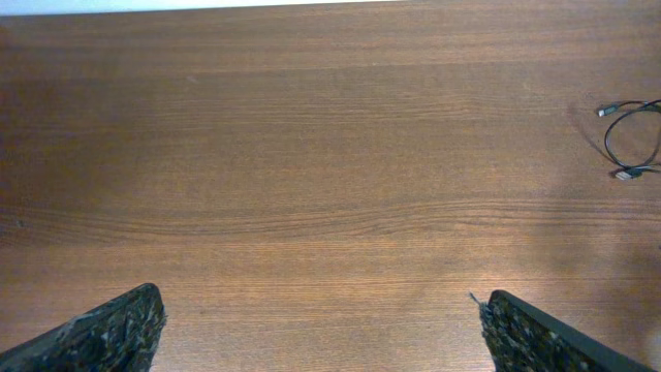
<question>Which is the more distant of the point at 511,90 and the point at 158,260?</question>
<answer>point at 511,90</answer>
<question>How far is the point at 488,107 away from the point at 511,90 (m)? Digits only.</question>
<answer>0.053</answer>
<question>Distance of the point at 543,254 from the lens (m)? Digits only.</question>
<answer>0.423</answer>
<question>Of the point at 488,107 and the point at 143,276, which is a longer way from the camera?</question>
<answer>point at 488,107</answer>
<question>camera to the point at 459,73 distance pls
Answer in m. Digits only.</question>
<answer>0.531</answer>
